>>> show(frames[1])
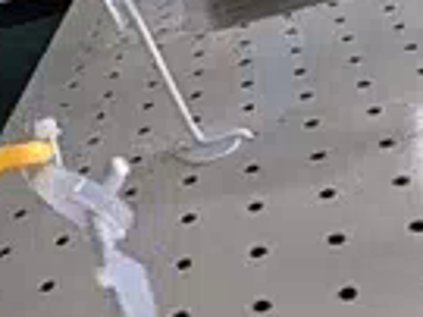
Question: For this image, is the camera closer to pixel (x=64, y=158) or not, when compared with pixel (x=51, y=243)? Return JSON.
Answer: {"result": false}

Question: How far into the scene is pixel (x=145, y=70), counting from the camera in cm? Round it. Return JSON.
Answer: {"result_cm": 44}

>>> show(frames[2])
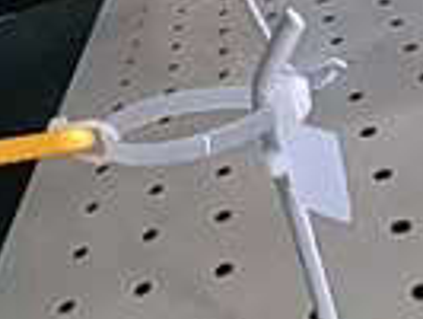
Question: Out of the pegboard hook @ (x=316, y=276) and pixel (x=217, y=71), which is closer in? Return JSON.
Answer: {"result": "pegboard hook @ (x=316, y=276)"}

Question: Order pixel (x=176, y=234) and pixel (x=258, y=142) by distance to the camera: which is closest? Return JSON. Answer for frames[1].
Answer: {"result": "pixel (x=176, y=234)"}

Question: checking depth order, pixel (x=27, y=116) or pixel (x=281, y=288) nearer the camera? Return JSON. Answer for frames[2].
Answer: {"result": "pixel (x=281, y=288)"}

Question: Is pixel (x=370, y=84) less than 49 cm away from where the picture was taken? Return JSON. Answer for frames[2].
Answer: {"result": true}

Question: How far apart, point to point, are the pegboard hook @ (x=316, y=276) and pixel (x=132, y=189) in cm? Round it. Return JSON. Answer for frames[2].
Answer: {"result_cm": 15}

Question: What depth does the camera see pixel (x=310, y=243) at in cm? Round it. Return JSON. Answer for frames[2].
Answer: {"result_cm": 15}

